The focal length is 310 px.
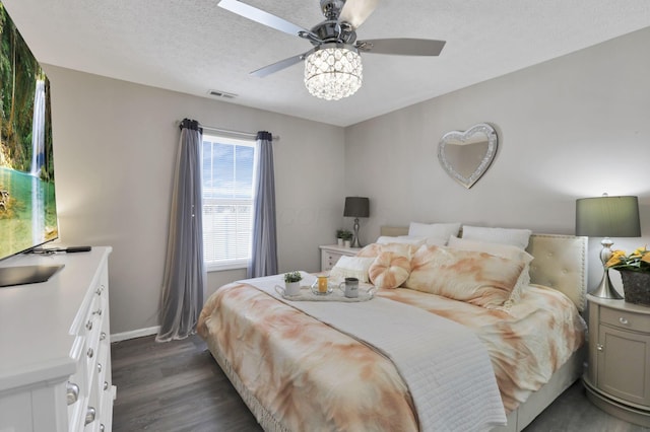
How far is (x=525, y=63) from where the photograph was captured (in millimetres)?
2695

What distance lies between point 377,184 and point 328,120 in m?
1.15

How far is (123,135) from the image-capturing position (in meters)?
3.11

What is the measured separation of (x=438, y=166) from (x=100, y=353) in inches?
130

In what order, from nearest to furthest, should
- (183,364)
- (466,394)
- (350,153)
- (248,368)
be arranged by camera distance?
(466,394), (248,368), (183,364), (350,153)

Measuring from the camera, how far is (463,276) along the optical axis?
2.27m

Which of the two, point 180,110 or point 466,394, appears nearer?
point 466,394

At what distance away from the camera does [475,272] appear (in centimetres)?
224

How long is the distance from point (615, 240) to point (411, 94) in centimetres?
223

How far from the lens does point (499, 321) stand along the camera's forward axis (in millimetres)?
1835

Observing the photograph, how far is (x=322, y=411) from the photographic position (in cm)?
126

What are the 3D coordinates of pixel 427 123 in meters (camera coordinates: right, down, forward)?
(1.17, -1.06, 3.60)

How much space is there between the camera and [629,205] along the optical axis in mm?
2049

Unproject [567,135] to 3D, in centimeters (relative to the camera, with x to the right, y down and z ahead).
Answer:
(199, -66, 257)

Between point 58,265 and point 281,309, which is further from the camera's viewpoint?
point 281,309

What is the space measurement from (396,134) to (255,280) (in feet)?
8.20

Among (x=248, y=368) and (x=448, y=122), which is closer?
(x=248, y=368)

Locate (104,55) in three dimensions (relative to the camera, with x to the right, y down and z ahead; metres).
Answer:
(-1.80, -1.31, 2.55)

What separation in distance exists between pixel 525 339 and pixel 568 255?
1.07m

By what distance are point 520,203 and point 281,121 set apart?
9.52 feet

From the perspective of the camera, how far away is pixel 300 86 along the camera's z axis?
10.5 ft

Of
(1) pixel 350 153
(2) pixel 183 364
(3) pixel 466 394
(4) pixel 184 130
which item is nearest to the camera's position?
(3) pixel 466 394

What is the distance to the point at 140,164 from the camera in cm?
321
